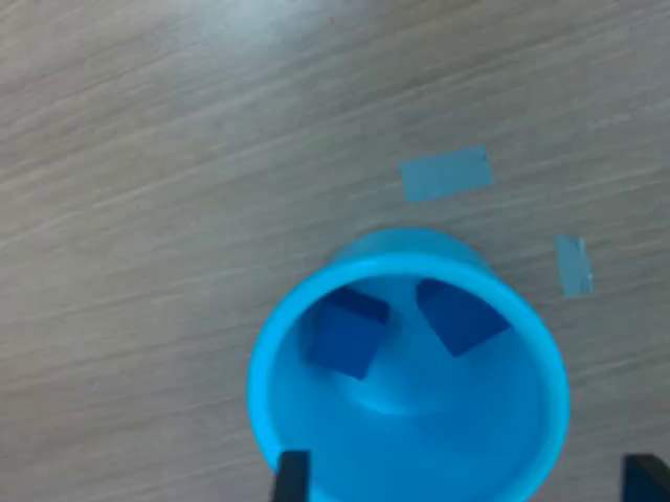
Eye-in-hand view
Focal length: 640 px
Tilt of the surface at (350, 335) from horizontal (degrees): 3°
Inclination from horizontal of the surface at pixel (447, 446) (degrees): 87°
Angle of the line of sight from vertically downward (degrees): 17°
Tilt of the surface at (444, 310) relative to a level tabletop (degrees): 4°
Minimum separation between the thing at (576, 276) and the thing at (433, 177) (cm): 3.4 centimeters
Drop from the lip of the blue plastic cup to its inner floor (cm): 7.2 centimeters
